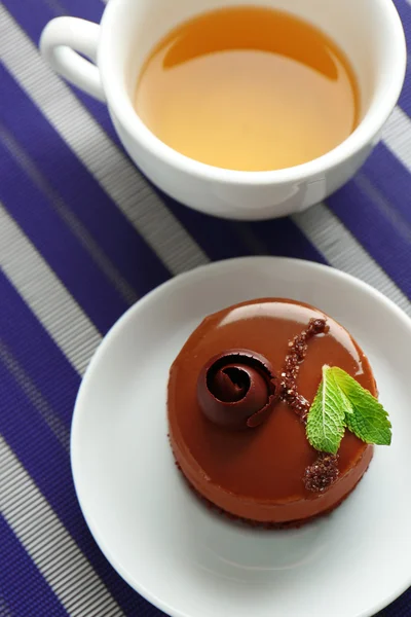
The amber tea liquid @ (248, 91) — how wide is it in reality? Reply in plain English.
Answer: Close to 3.3 in.
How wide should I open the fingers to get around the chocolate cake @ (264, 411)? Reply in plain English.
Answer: It's about 3.0 in across.
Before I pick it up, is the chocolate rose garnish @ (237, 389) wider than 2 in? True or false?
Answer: false
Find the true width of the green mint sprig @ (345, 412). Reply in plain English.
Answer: About 1.1 in.
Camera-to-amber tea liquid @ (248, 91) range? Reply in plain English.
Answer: Looks like 17.9 in.
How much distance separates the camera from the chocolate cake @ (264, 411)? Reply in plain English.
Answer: Close to 16.5 in.
